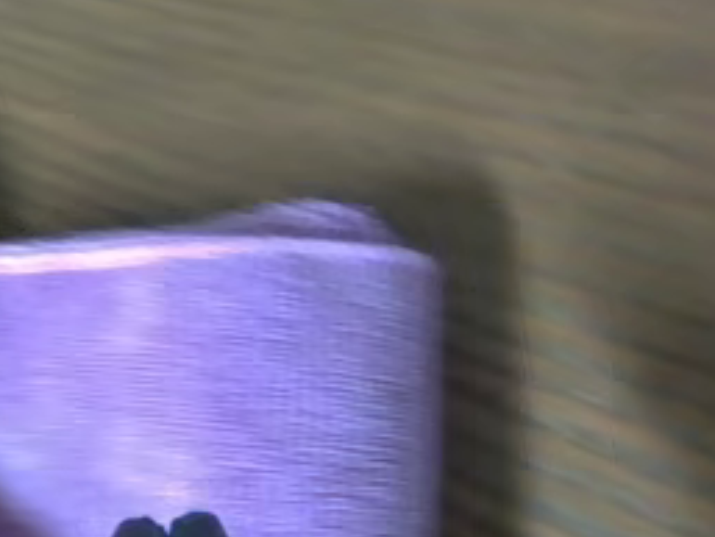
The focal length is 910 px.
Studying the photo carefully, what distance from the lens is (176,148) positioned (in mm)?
203

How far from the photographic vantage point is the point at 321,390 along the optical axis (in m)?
0.17

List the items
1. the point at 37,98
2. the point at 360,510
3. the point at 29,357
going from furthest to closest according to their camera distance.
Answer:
the point at 37,98 > the point at 29,357 > the point at 360,510

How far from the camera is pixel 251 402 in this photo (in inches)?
6.58

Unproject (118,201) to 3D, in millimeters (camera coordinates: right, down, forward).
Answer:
(-56, -16, 204)

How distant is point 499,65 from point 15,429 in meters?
0.12

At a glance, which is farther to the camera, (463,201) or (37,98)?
(37,98)

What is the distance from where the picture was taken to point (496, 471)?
16.9cm

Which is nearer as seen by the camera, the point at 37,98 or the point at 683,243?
the point at 683,243

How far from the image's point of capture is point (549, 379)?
170mm

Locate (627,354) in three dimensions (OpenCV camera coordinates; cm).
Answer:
(4.5, 1.5, 16.8)

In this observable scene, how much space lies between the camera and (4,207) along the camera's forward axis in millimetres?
213

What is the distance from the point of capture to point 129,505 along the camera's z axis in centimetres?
17.4

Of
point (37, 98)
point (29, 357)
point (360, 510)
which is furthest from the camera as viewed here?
point (37, 98)

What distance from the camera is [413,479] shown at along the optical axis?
16.4 centimetres

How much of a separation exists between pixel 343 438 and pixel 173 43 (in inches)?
4.08

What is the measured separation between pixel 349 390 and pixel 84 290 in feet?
0.19

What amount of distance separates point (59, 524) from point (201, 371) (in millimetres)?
46

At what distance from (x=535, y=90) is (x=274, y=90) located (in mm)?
54

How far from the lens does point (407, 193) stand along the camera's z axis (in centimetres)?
18.6

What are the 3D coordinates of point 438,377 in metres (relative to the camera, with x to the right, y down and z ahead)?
(0.014, 0.020, 0.176)

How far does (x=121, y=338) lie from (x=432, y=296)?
2.38 inches

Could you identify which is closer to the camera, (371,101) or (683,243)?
(683,243)
